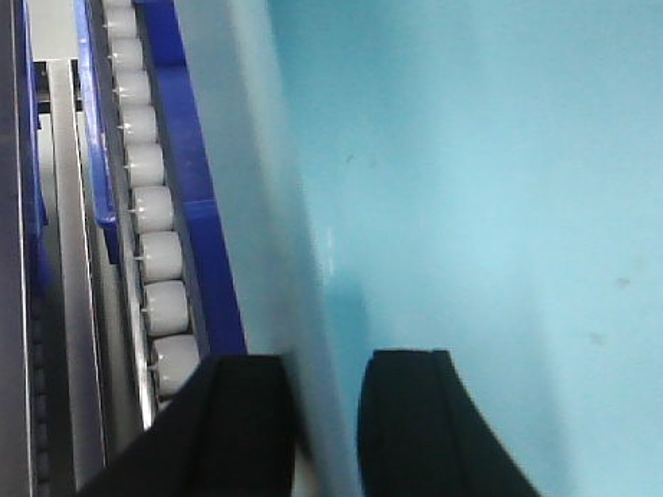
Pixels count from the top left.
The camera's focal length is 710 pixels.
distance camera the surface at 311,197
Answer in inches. 7.7in.
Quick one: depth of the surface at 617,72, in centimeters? 20.9cm.
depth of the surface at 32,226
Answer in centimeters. 37.7cm.
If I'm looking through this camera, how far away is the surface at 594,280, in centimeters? 19.8cm.
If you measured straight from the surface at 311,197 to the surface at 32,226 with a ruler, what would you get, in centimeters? 23.8cm.
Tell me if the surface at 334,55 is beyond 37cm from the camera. No.
